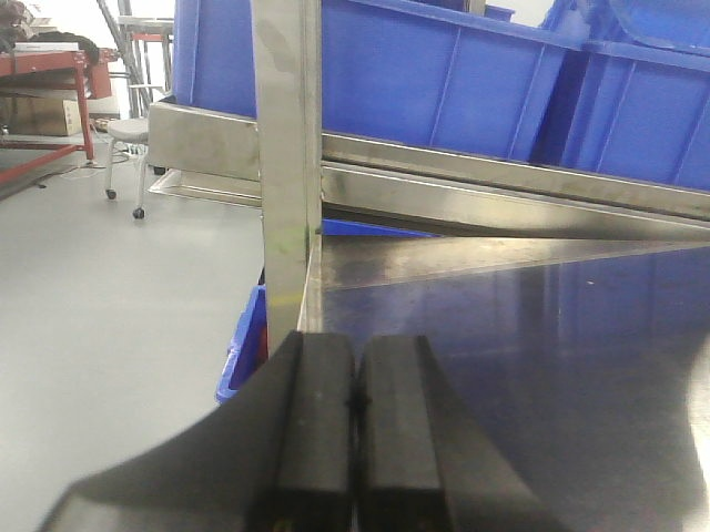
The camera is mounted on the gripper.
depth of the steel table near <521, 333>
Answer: 16.1 in
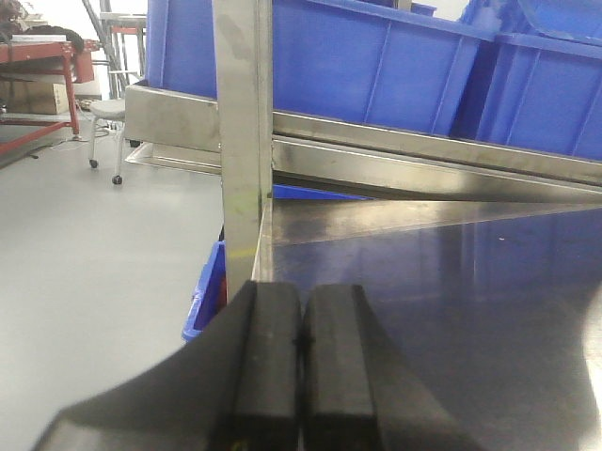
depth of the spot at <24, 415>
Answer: 45.1 in
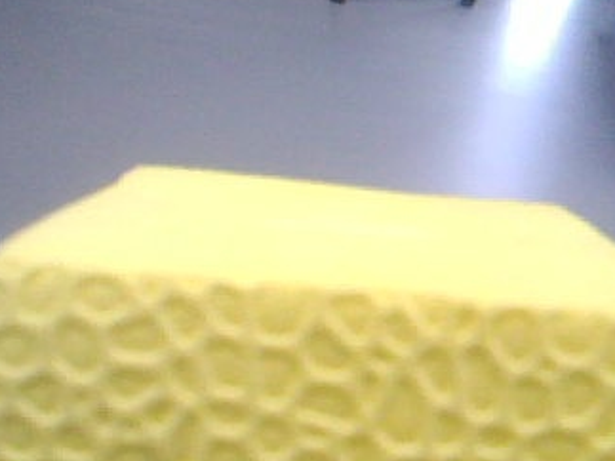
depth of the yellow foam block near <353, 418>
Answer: 2.7 in
